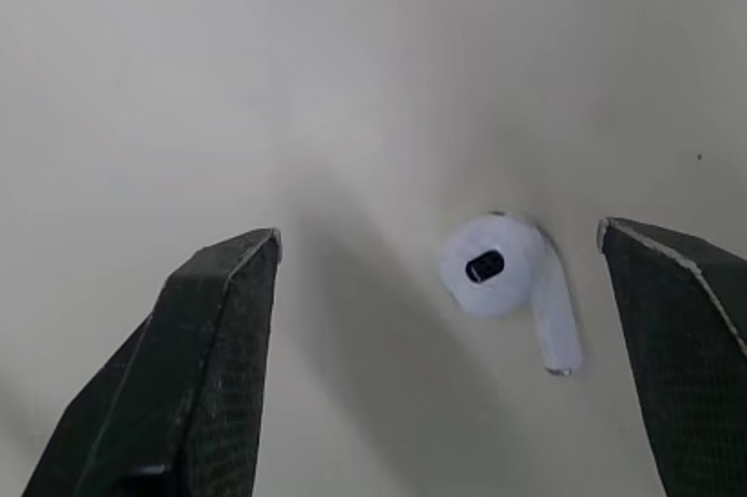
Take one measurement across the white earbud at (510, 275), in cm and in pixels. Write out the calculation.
Physical span ~ 2.3 cm
Edges: (454, 235), (576, 323)
Span in pixels = sqrt((576 - 454)**2 + (323 - 235)**2) = 150 px
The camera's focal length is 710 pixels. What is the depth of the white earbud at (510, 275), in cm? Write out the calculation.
Distance = focal length * physical span / span in pixels = 710 * 2.3 / 150 = 10.9 cm
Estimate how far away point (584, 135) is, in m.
0.108
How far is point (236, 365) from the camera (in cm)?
7.5
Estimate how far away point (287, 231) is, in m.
0.115
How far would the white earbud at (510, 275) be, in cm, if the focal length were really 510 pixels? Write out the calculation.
Distance = focal length * physical span / span in pixels = 510 * 2.3 / 150 = 7.8 cm
